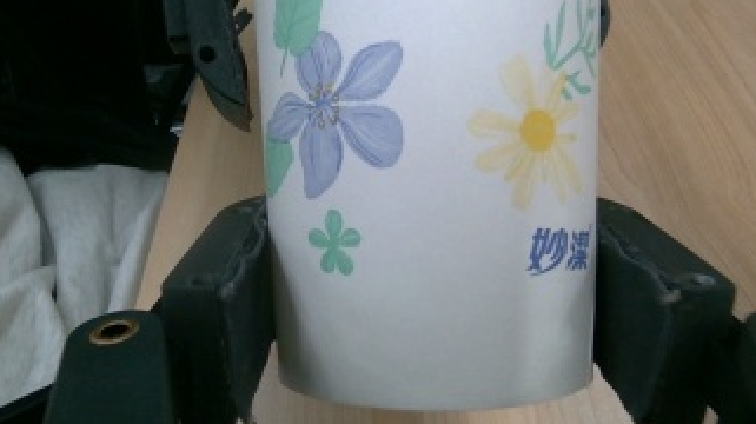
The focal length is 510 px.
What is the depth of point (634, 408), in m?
0.073
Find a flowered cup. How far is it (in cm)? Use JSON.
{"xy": [427, 20], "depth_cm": 6.4}
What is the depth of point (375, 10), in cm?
6.5
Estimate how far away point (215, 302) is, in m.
0.062
